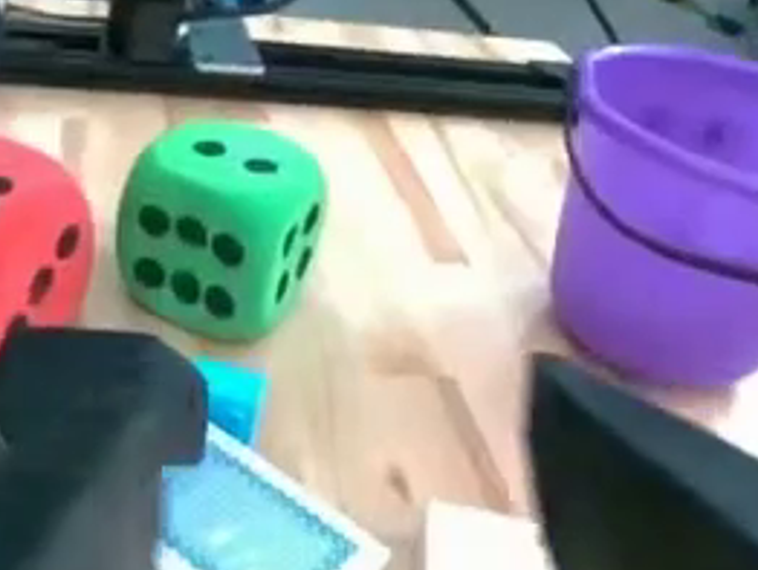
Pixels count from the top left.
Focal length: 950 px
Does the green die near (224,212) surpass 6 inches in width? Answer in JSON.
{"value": false}
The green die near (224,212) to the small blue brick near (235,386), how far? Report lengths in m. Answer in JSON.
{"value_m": 0.081}
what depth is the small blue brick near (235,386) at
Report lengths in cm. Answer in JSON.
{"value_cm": 37.7}
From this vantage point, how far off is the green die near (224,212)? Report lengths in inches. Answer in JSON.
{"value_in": 16.4}
